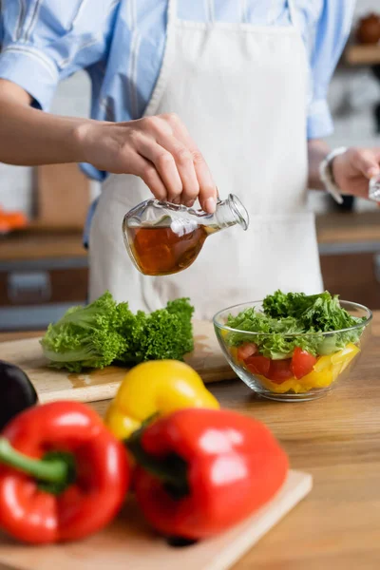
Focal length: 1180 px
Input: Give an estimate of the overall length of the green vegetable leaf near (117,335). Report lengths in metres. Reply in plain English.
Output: 0.161 meters end to end.
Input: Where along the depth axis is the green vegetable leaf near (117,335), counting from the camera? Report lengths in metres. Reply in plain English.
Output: That's 1.240 meters.
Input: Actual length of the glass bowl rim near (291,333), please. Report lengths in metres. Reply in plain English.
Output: Approximately 0.158 meters.
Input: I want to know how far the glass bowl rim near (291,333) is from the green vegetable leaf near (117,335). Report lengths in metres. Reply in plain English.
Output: Somewhere around 0.208 meters.
